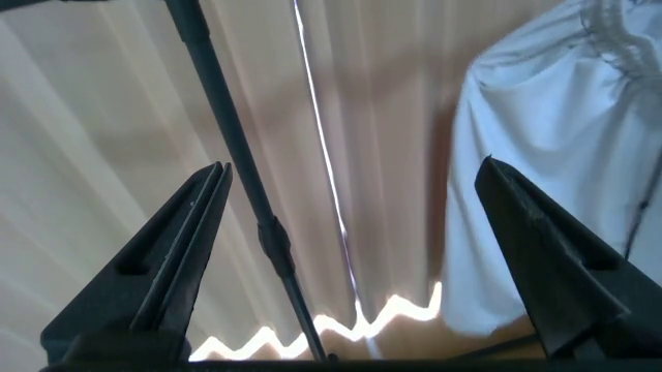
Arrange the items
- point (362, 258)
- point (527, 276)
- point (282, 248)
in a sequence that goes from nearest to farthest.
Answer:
point (527, 276) → point (282, 248) → point (362, 258)

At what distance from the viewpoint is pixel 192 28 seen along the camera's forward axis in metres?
0.237

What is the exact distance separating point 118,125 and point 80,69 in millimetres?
104

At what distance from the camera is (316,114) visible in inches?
24.74

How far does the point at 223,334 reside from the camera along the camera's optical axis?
1.096m

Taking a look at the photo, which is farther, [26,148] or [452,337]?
[452,337]

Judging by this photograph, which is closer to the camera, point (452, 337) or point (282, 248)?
point (282, 248)

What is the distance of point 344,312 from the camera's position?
1072mm

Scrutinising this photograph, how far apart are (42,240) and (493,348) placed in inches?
48.60

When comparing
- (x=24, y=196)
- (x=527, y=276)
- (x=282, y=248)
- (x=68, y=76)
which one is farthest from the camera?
(x=24, y=196)

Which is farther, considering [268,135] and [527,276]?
[268,135]

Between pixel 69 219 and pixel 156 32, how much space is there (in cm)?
47.5

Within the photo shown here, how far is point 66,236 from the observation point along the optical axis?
73.5 centimetres

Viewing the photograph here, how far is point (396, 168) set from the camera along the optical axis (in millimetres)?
766

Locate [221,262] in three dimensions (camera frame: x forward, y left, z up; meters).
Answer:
(0.896, 0.278, -0.208)

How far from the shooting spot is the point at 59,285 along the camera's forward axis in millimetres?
836

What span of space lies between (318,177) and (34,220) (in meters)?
0.595

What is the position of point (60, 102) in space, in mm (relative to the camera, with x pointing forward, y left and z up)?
(550, 437, 136)

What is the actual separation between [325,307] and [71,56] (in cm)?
90.7

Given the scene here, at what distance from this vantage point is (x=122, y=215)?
73.6 centimetres

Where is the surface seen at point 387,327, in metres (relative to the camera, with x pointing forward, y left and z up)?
(1.137, -0.208, -0.483)

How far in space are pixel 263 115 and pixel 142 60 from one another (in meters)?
0.213

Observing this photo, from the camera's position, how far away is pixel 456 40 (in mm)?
598
